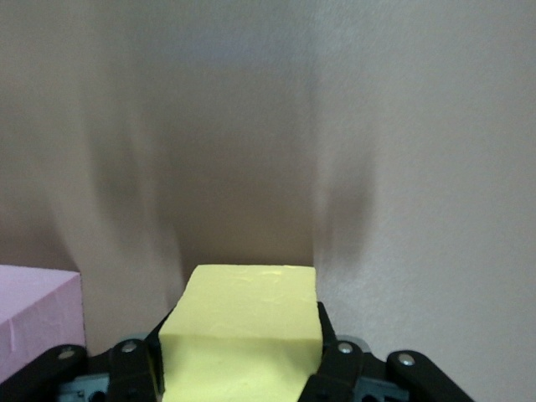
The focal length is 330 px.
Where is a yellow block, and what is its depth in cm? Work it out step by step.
Position in the image: (240, 337)
Endpoints: (159, 333), (321, 333)
Span in pixels = 321 - 159 = 162 px
Real span ≈ 6.0 cm
Distance = focal length · real span / span in pixels = 330 · 6.0 / 162 = 12.2 cm
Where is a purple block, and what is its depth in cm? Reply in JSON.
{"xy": [42, 317], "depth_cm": 16.0}
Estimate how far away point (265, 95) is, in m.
0.156
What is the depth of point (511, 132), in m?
0.149
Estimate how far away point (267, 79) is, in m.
0.154
